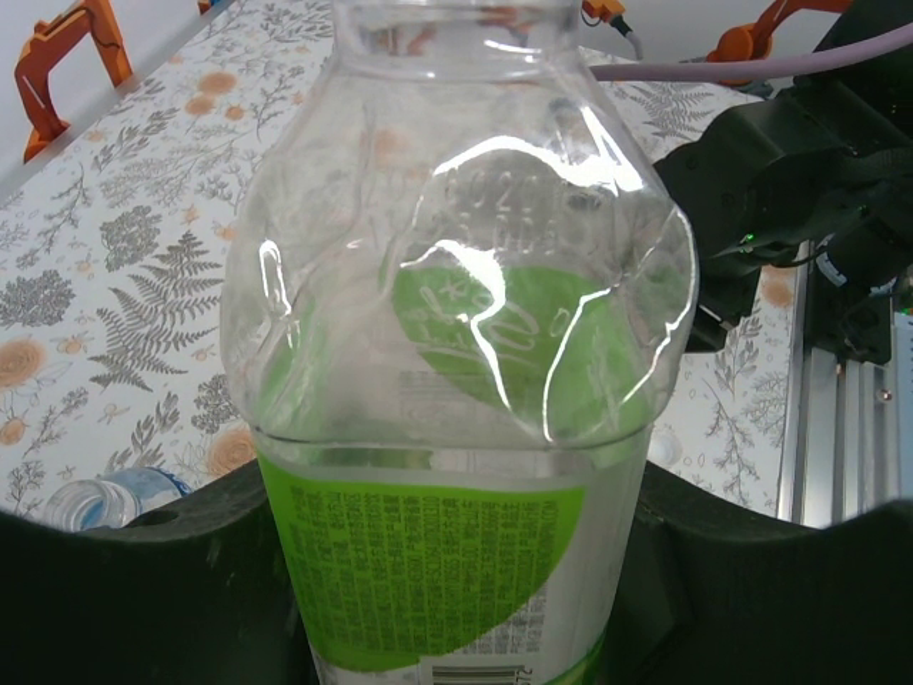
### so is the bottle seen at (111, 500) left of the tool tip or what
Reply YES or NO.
YES

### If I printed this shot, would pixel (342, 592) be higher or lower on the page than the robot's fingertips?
Pixel (342, 592) is lower in the shot.

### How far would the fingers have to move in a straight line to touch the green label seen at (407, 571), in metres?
Around 0.084 metres to the green label seen at (407, 571).

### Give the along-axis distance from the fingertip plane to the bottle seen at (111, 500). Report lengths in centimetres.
Around 2.0 centimetres forward.

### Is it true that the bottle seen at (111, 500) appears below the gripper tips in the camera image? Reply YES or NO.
YES.

